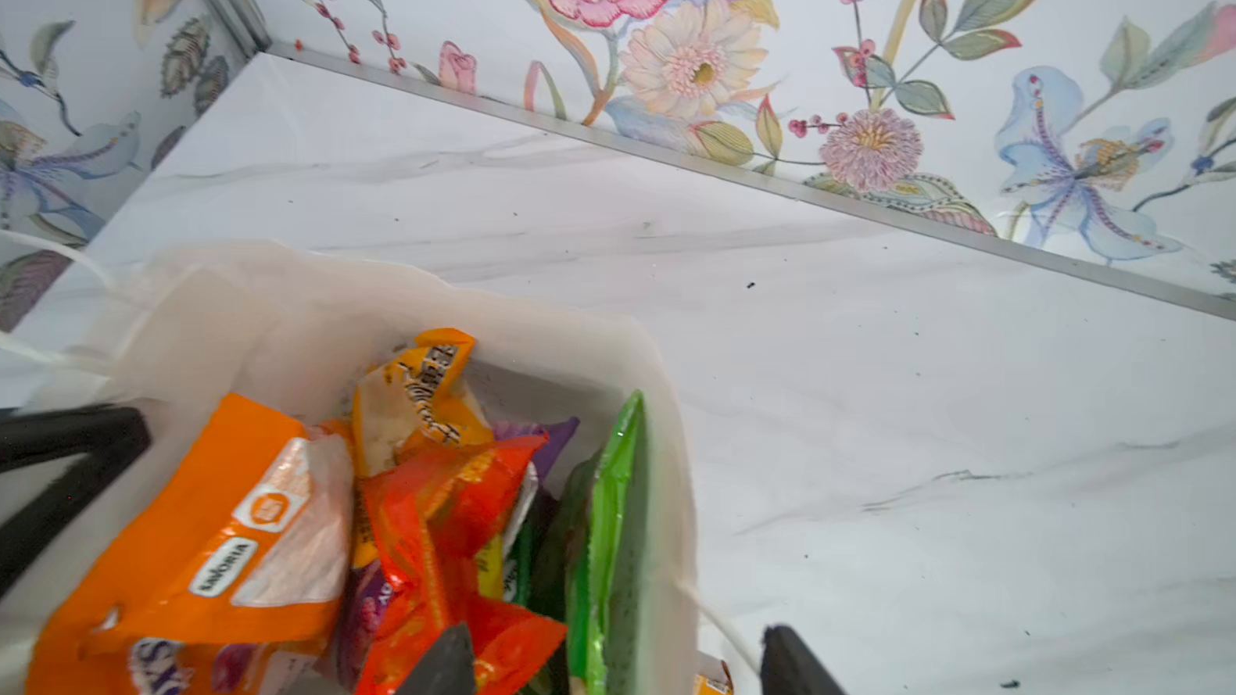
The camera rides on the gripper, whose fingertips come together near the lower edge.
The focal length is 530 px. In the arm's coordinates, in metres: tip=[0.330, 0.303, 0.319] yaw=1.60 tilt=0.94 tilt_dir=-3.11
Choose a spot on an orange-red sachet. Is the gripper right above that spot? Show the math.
Orange-red sachet: pixel (449, 546)
Going straight down, the gripper lands at: (608, 648)
Offset right in the image ~ -0.050 m
Offset up in the image ~ 0.027 m
Image right, in the arm's axes = (cos(yaw), sin(yaw)) = (cos(1.60), sin(1.60)) = (-0.029, 1.000)
Image up, in the arm's axes = (-sin(yaw), cos(yaw)) = (-1.000, -0.029)
Move = offset right * image right + offset up * image up = -0.050 * (-0.029, 1.000) + 0.027 * (-1.000, -0.029) = (-0.026, -0.051) m
Goal = tip + move = (0.330, 0.303) + (-0.026, -0.051) = (0.304, 0.252) m
Distance to move = sqrt((-0.026)**2 + (-0.051)**2) = 0.057 m
Lined up (within 0.02 m)? 0.057 >= 0.02, so no
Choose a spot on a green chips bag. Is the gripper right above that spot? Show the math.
Green chips bag: pixel (607, 560)
Going straight down, the gripper lands at: (608, 648)
Offset right in the image ~ 0.000 m
Offset up in the image ~ 0.026 m
Image right, in the arm's axes = (cos(yaw), sin(yaw)) = (cos(1.60), sin(1.60)) = (-0.029, 1.000)
Image up, in the arm's axes = (-sin(yaw), cos(yaw)) = (-1.000, -0.029)
Move = offset right * image right + offset up * image up = 0.000 * (-0.029, 1.000) + 0.026 * (-1.000, -0.029) = (-0.026, -0.001) m
Goal = tip + move = (0.330, 0.303) + (-0.026, -0.001) = (0.304, 0.302) m
Distance to move = sqrt((-0.026)**2 + (-0.001)**2) = 0.026 m
Lined up (within 0.02 m)? 0.026 >= 0.02, so no
